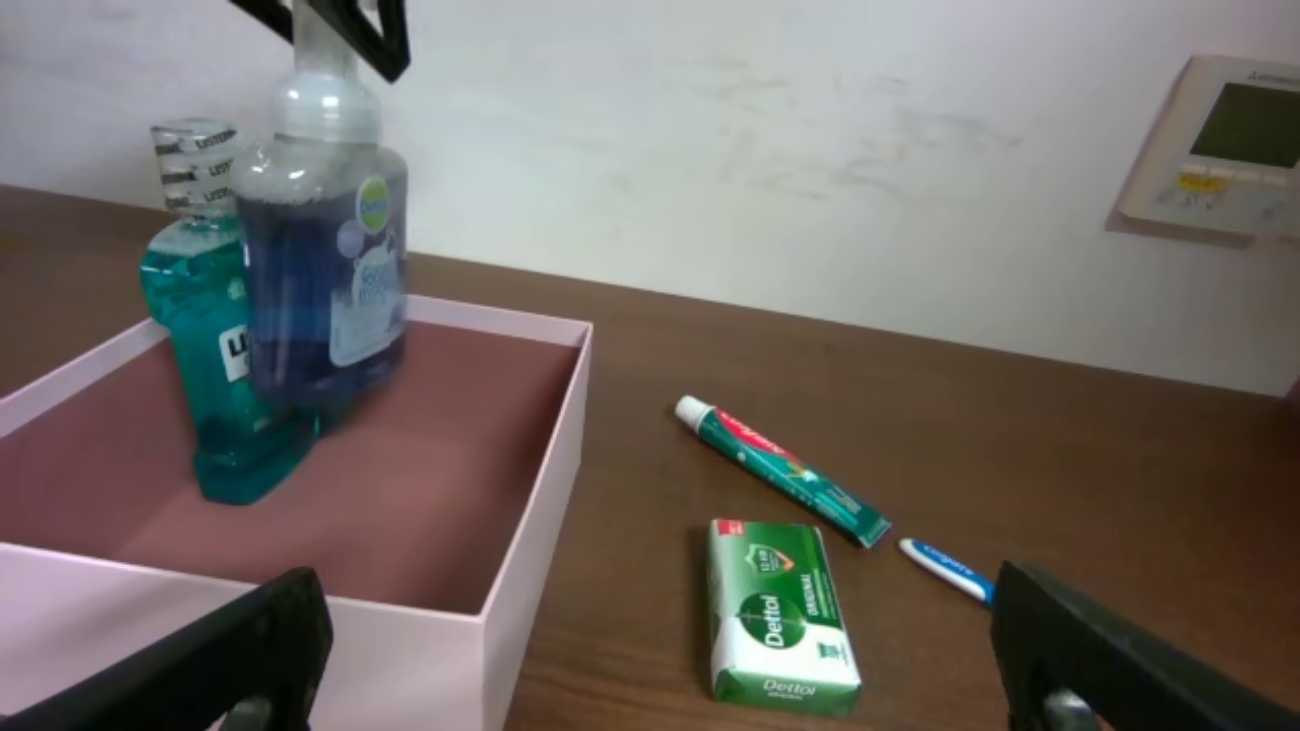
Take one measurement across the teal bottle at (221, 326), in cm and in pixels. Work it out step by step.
Actual span ≈ 17.4 cm
Endpoints: (166, 122), (266, 492)
Span in the image = √((266 - 166)² + (492 - 122)²) = 383 px
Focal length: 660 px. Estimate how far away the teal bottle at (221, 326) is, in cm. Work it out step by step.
Distance from the camera = focal length · actual span / span in the image = 660 · 17.4 / 383 = 30.0 cm
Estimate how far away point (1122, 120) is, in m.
0.51
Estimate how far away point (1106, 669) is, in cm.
7.1
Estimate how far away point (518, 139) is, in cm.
57.7
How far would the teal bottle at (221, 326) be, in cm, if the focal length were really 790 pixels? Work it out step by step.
Distance from the camera = focal length · actual span / span in the image = 790 · 17.4 / 383 = 35.9 cm
